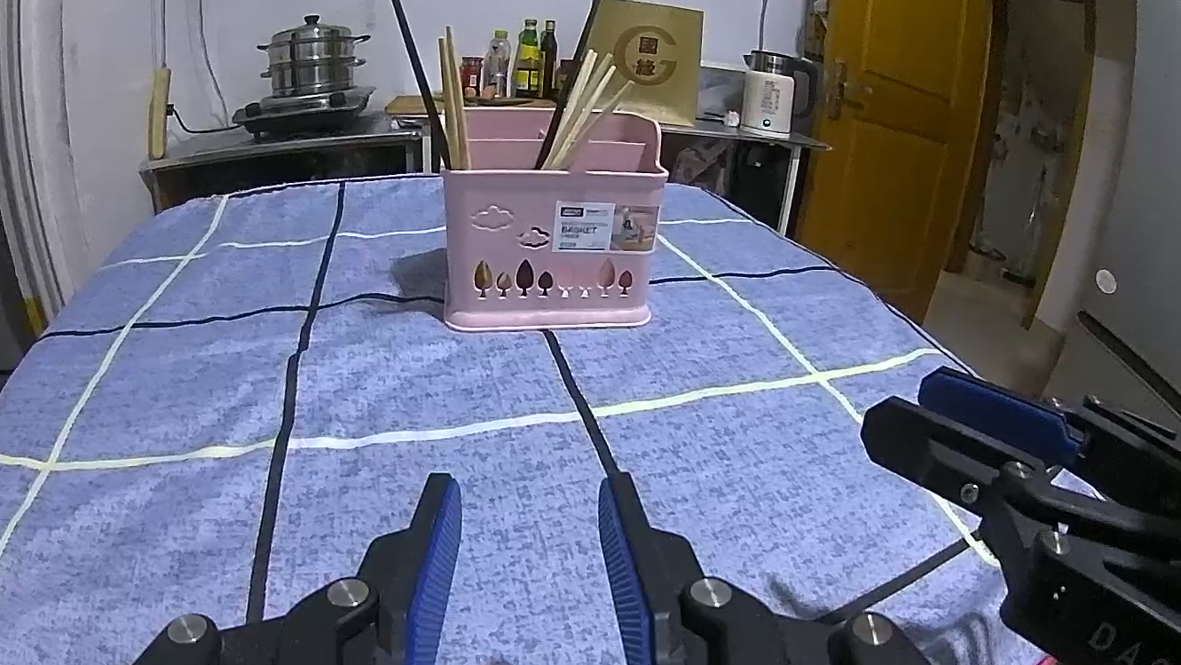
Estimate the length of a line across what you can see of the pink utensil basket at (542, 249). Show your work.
Actual size: about 13.9 cm
Edges: (445, 220), (657, 220)
Apparent size = 657 - 445 = 212 px
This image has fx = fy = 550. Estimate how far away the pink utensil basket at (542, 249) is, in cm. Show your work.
Distance from the camera = focal length * actual size / apparent size = 550 * 13.9 / 212 = 36.1 cm
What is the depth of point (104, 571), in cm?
17.1
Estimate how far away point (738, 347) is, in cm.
35.8
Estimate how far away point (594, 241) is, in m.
0.352
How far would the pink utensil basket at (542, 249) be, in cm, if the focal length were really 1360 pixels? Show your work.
Distance from the camera = focal length * actual size / apparent size = 1360 * 13.9 / 212 = 89.2 cm
